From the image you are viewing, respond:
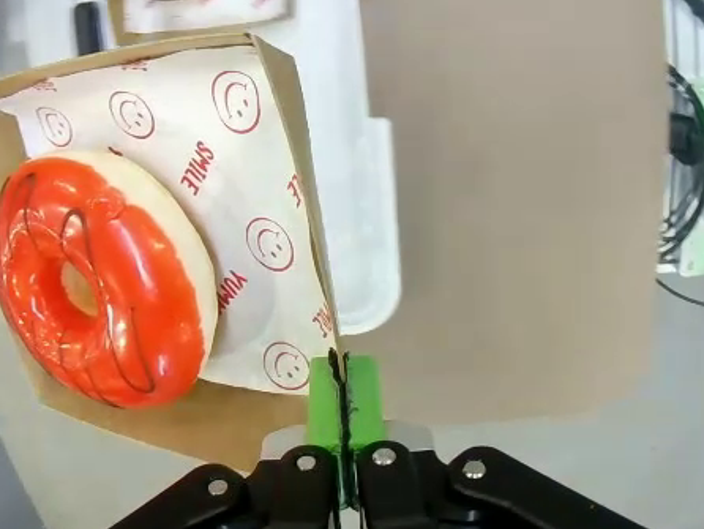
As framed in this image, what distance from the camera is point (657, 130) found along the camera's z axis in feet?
1.426

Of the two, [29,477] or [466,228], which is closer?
[466,228]

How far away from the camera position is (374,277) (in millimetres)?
472

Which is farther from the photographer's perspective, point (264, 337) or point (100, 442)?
point (100, 442)

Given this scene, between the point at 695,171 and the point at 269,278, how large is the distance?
572 millimetres

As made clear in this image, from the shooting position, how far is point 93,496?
1.893 m

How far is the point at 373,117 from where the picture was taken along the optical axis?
1.371ft

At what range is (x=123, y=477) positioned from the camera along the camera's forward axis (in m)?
1.826

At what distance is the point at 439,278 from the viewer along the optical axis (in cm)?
49.2

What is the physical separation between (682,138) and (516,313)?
0.280 meters

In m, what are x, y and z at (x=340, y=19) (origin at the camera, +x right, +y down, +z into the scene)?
(-0.006, -0.179, 0.394)

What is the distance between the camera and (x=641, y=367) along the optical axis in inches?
20.85

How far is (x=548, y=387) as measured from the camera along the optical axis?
53.9cm

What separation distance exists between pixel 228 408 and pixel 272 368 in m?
0.032

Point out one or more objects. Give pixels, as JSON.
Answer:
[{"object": "shallow brown cardboard tray", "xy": [160, 419]}]

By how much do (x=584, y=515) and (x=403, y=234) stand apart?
0.394m

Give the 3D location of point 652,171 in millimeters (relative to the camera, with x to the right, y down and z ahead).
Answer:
(264, -77, 449)

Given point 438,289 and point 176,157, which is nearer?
point 176,157
